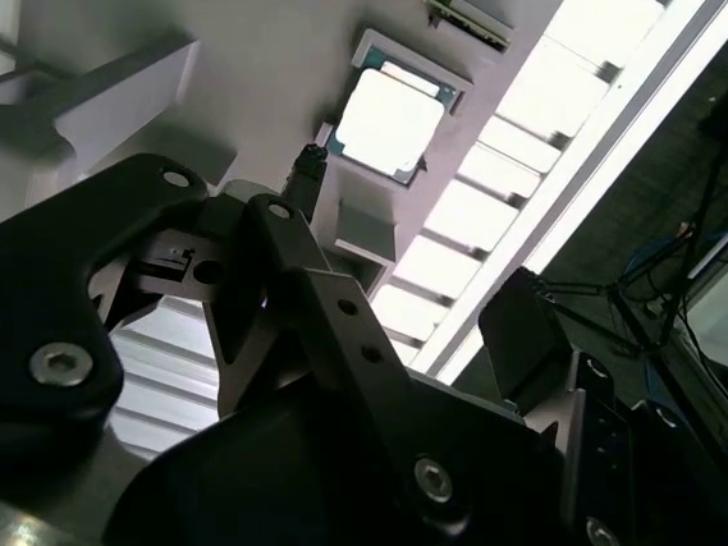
1. depth from camera for the spot at (412, 141)
Report lengths in cm. Number only.
24.5
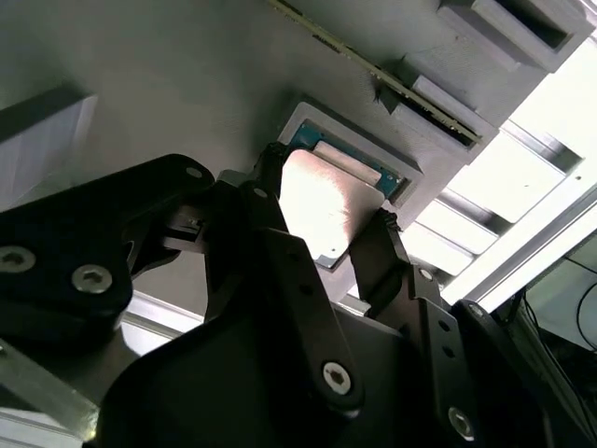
2. depth from camera for the spot at (340, 293)
Report lengths in cm. Number only.
19.3
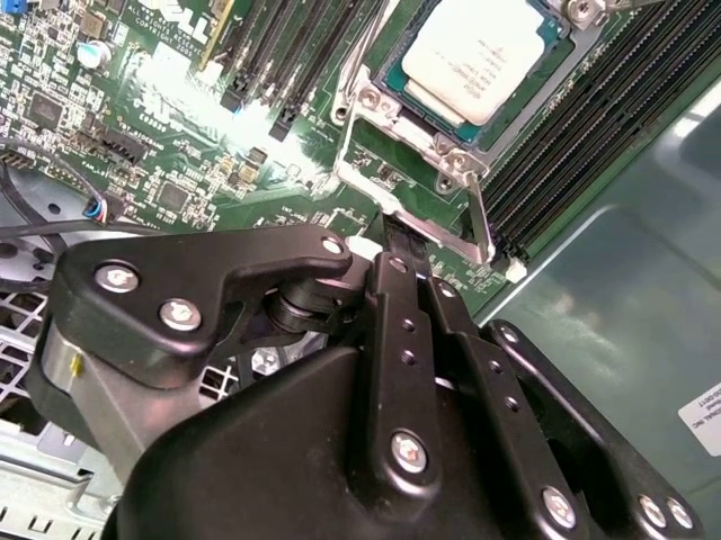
3. depth from camera for the spot at (498, 426)
Report lengths in cm. Number only.
7.6
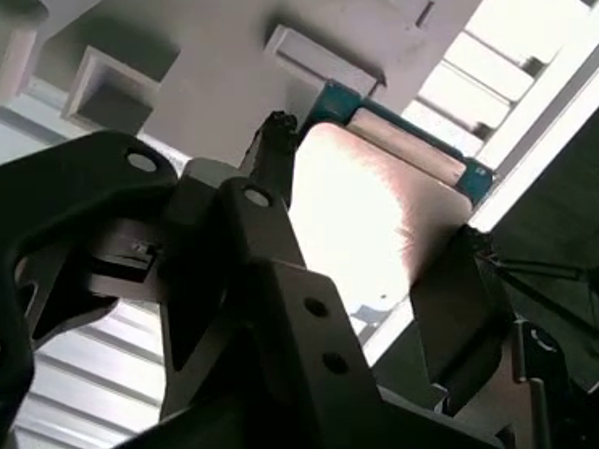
4. depth from camera for the spot at (225, 409)
Report lengths in cm. Number only.
7.6
